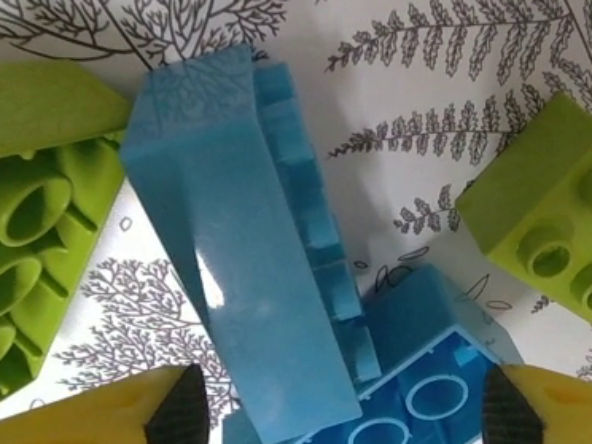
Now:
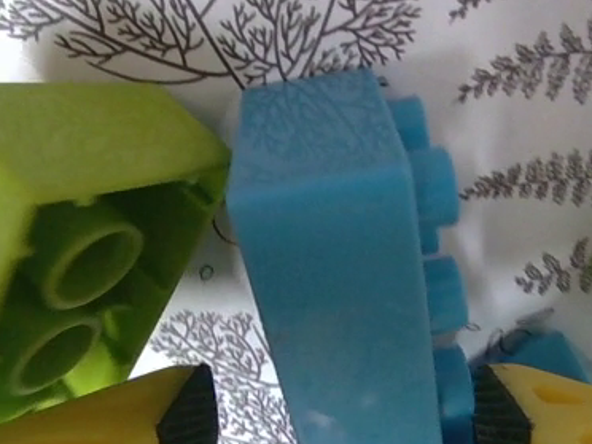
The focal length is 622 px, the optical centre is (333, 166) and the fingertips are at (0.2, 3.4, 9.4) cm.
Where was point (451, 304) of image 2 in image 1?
[320, 230]
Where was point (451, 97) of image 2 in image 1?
[322, 67]
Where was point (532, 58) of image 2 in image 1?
[386, 32]
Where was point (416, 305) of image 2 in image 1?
[288, 230]
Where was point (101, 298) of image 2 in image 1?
[41, 238]
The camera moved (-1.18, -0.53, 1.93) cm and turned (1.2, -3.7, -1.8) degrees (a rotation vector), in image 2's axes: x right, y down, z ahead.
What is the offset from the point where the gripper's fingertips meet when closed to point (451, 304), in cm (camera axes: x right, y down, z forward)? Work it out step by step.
In image 1: (320, 230)
Lens distortion: small
With the camera's turn undone = (320, 230) rotated by (-1.2, 3.7, 1.8) degrees = (358, 243)
Disparity in x = 358 − 451 = -93 px
Pixels from centre = 358 − 333 = 25 px
Depth = (focal length × move right − pixels from centre × move ahead) ÷ disparity = (622 × (-1.18) − 25 × 1.93) ÷ (-93) = (-733.96 − 48.25) ÷ (-93) = -782.21 ÷ (-93) = 8.4 cm
Right of the camera = (x − centre x) × depth ÷ focal length = (451 − 333) × 8.4 ÷ 622 = 1.6 cm
Down from the camera = (y − centre y) × depth ÷ focal length = (304 − 166) × 8.4 ÷ 622 = 1.9 cm
Offset = (right, down, depth) − fingertips = (1.6, 1.9, 8.4) − (0.2, 3.4, 9.4) = (1.4, -1.5, -1.0) cm
Between the fingers? maybe
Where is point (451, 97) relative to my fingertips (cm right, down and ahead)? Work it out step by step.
In image 1: (322, 67)
Lens distortion: small
With the camera's turn undone = (322, 67) rotated by (-1.2, 3.7, 1.8) degrees = (365, 81)
Disparity in x = 365 − 451 = -86 px
Pixels from centre = 365 − 333 = 32 px
Depth = (focal length × move right − pixels from centre × move ahead) ÷ disparity = (622 × (-1.18) − 32 × 1.93) ÷ (-86) = (-733.96 − 61.76) ÷ (-86) = -795.72 ÷ (-86) = 9.3 cm
Right of the camera = (x − centre x) × depth ÷ focal length = (451 − 333) × 9.3 ÷ 622 = 1.8 cm
Down from the camera = (y − centre y) × depth ÷ focal length = (97 − 166) × 9.3 ÷ 622 = -1.0 cm
Offset = (right, down, depth) − fingertips = (1.8, -1.0, 9.3) − (0.2, 3.4, 9.4) = (1.6, -4.4, -0.1) cm
Between the fingers? no
